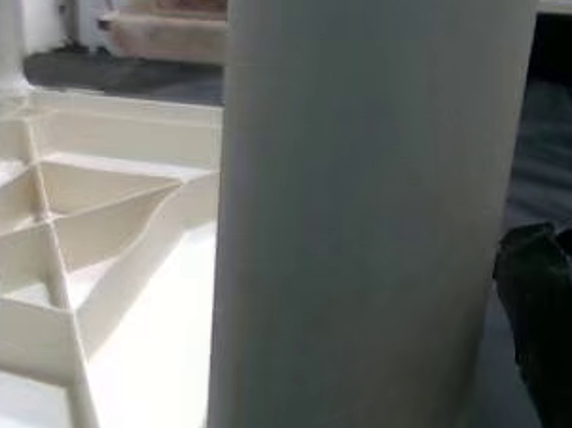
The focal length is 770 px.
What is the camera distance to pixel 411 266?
83mm

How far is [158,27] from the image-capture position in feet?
3.92

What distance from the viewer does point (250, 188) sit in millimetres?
85

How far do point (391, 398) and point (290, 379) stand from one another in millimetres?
11

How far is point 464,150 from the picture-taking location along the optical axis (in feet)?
0.27

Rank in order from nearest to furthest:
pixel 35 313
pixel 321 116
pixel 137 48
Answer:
pixel 321 116 → pixel 35 313 → pixel 137 48

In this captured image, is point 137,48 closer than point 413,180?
No

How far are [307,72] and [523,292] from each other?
4.1cm

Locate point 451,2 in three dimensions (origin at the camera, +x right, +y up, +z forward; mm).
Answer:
(16, 20, 75)

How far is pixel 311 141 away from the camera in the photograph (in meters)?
0.08

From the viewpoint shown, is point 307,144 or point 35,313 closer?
point 307,144

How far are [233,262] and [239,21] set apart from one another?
27 millimetres

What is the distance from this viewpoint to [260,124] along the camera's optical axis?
8.2 cm

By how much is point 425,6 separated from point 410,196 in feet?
0.06

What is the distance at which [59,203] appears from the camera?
1.429 ft

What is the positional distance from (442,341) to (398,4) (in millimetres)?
38

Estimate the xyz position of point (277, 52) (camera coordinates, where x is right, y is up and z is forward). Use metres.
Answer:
(-0.001, 0.017, 0.078)

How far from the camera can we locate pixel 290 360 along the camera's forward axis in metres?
0.09

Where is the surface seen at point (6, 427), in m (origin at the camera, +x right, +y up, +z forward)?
(-0.103, -0.079, 0.276)

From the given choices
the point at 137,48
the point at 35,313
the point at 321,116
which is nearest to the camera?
the point at 321,116

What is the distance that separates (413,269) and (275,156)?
0.062ft

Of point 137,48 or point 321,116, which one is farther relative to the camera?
point 137,48

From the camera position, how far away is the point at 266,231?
0.09 meters
